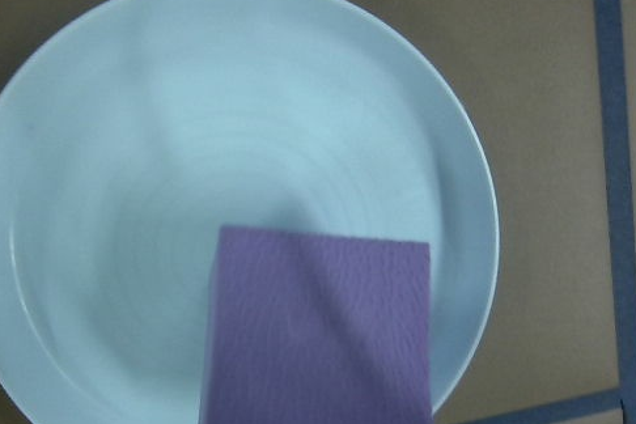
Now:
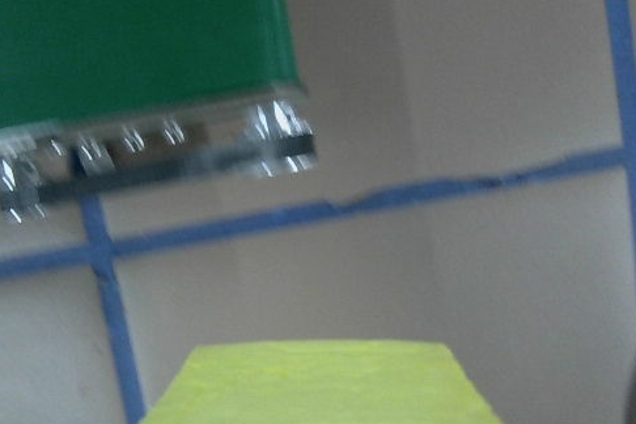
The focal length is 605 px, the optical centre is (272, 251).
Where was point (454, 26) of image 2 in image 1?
out of view
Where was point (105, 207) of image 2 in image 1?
out of view
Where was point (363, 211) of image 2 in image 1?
out of view
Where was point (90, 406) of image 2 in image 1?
out of view
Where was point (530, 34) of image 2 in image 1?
out of view
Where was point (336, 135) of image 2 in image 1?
out of view
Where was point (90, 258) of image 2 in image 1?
out of view
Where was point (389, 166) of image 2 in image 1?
out of view
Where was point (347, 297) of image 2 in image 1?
out of view
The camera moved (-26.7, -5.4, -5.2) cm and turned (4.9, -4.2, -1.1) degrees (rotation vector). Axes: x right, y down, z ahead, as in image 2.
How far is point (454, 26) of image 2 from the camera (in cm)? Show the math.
Same point in image 1: out of view, so can't triangulate
Depth by eye ≈ 26.3 cm
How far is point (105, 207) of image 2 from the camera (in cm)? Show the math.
Same point in image 1: out of view, so can't triangulate
Depth by eye ≈ 27.5 cm
